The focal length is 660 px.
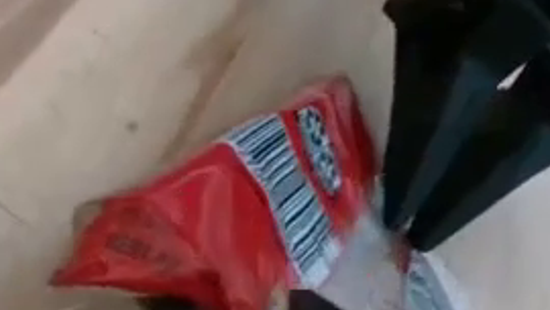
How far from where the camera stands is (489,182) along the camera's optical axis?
0.214m

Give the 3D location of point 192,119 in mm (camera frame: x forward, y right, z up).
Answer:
(194, -25, 10)

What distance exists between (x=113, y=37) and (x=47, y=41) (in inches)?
0.85

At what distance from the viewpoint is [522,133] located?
21.6cm

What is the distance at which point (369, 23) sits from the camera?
280 millimetres

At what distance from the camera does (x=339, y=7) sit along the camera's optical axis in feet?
0.883

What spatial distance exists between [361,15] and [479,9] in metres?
0.081

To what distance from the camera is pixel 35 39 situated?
0.548ft

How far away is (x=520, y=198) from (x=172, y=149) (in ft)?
0.636

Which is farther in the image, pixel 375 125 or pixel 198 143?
pixel 375 125

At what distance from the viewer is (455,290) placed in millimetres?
253

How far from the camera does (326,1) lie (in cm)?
26.6

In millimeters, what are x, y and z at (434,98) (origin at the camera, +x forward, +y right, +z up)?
(206, 46, 16)

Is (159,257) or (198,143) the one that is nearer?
(159,257)

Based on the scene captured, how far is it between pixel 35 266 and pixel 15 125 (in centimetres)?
3.5

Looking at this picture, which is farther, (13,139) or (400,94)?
(400,94)

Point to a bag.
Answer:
[233,231]

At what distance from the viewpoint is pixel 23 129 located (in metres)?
0.154
